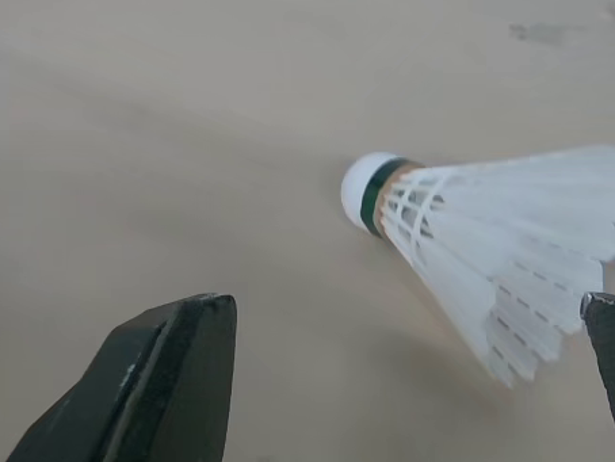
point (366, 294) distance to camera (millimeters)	168
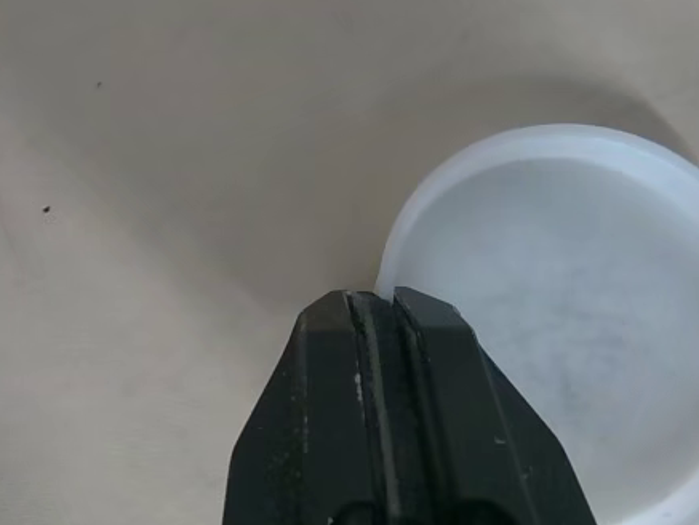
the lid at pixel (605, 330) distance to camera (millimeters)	103
